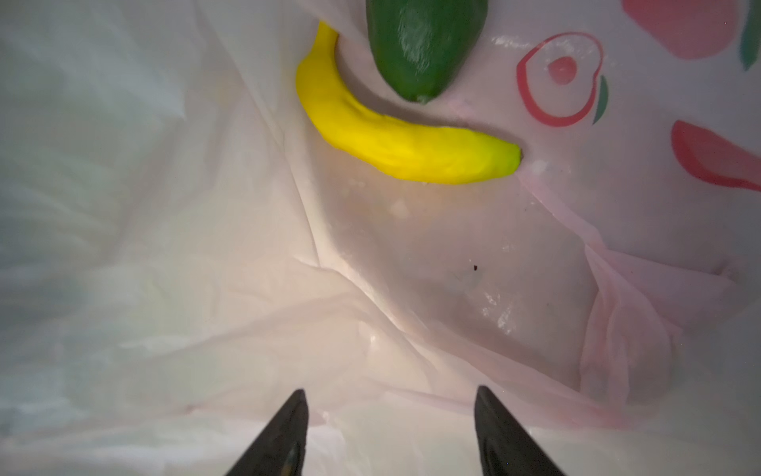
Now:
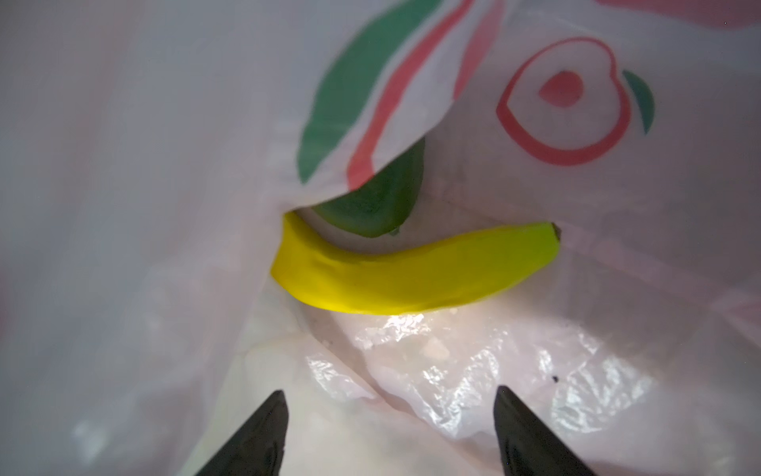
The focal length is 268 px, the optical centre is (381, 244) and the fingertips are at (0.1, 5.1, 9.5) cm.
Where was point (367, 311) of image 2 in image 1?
[370, 159]
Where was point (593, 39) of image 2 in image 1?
[597, 41]
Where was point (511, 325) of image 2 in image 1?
[461, 215]
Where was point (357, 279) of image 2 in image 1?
[379, 126]
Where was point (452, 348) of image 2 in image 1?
[413, 212]
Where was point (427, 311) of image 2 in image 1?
[405, 178]
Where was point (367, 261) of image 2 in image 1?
[390, 115]
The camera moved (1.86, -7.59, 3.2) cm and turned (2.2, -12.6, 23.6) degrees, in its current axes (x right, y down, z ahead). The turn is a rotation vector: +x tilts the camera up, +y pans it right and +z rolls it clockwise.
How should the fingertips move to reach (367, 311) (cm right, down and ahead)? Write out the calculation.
In image 1: (370, 159)
Lens distortion: small, but non-square pixels can throw off triangulation
Depth ≈ 14.2 cm
Right of the camera ≈ -0.8 cm
Down from the camera ≈ 3.3 cm
Offset = (right, down, depth) - fingertips = (-0.8, 3.3, 14.2) - (0.1, 5.1, 9.5) = (-0.9, -1.8, 4.7) cm
Between the fingers? no
